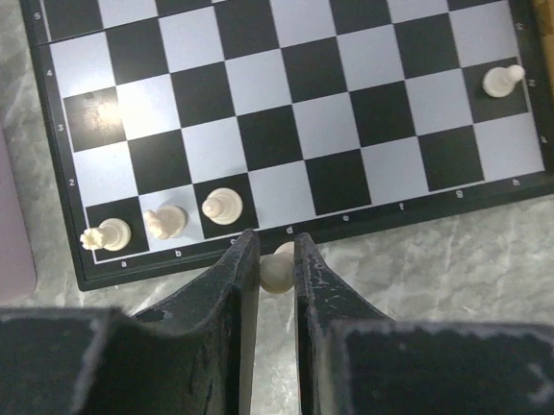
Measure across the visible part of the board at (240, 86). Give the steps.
Physical span: about 28.0 cm
Edges: (47, 125), (536, 27)
Span in the image = sqrt((536 - 47)^2 + (125 - 27)^2) = 499 px
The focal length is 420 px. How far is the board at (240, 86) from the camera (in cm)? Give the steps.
Depth = focal length * physical span / span in the image = 420 * 28.0 / 499 = 23.6 cm
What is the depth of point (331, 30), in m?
0.229
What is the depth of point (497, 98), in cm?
22.7
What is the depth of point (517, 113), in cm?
22.7
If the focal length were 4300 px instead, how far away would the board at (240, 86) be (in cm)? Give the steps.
Depth = focal length * physical span / span in the image = 4300 * 28.0 / 499 = 241.3 cm
